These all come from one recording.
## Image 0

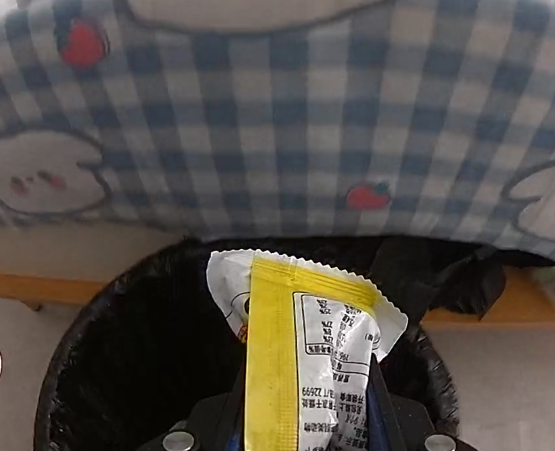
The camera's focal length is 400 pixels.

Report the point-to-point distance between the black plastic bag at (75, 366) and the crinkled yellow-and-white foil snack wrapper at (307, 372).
About 23.4 cm
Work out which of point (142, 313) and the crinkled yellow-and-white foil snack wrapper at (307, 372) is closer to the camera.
The crinkled yellow-and-white foil snack wrapper at (307, 372)
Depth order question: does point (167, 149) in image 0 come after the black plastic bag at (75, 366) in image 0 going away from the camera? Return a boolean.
False
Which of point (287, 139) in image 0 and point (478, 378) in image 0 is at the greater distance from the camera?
Point (478, 378) in image 0
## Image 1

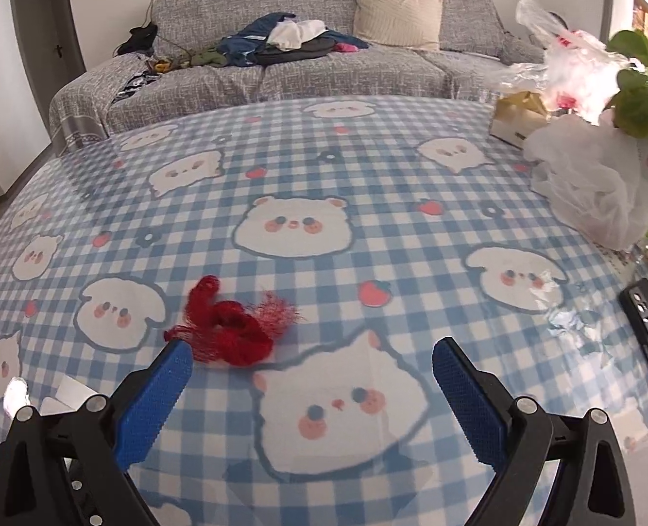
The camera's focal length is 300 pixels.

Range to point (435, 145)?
About 35.2 cm
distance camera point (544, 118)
About 30.6 cm
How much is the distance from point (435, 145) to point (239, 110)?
About 32.3 cm
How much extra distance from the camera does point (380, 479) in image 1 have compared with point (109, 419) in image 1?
About 7.5 cm
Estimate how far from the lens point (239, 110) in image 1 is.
About 44.9 cm
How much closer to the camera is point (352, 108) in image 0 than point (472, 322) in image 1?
2.9 cm
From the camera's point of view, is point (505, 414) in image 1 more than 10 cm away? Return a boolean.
False
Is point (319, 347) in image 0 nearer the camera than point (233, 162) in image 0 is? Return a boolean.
True
